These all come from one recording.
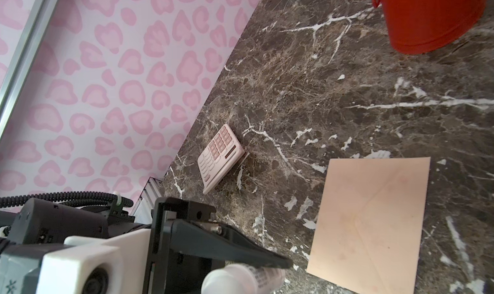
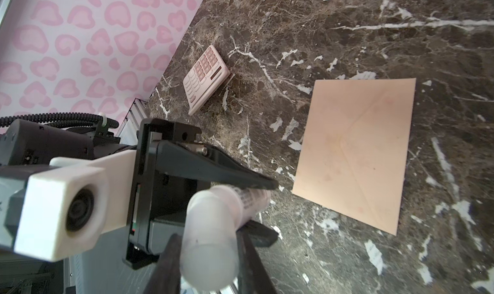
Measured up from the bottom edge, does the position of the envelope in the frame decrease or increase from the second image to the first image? decrease
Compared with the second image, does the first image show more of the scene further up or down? up
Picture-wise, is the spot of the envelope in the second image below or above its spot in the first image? above
